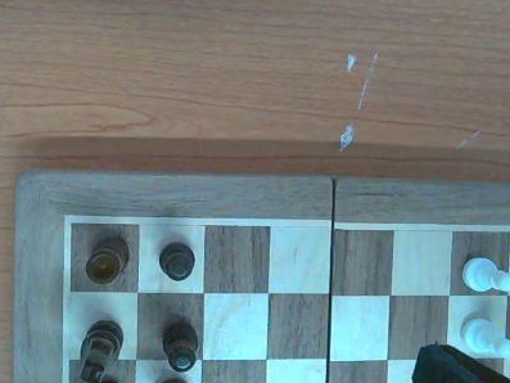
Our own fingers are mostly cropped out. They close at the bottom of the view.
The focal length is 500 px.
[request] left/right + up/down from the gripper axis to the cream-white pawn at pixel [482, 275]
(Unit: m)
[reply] right 0.130 m; down 0.060 m
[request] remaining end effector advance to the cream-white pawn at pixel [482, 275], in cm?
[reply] 12.3 cm
